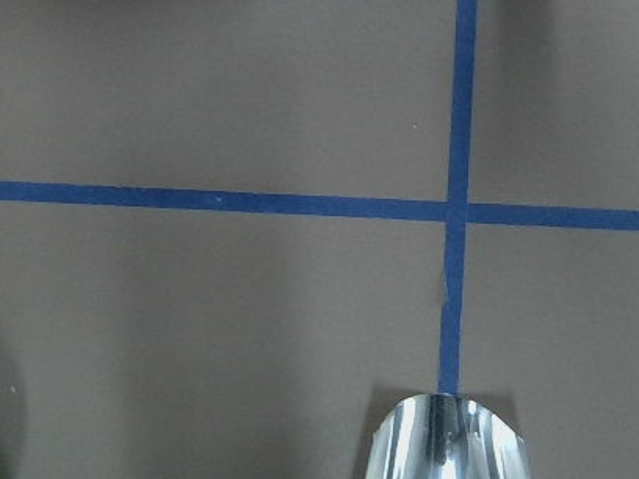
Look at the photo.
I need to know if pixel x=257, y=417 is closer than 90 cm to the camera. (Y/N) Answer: Y.
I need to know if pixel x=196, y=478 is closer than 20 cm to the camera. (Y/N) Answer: N.
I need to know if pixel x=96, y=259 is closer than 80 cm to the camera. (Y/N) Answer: Y.
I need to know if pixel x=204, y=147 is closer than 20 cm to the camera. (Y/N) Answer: N.
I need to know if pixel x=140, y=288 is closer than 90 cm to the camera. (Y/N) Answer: Y.
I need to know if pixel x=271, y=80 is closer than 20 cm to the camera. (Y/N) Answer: N.
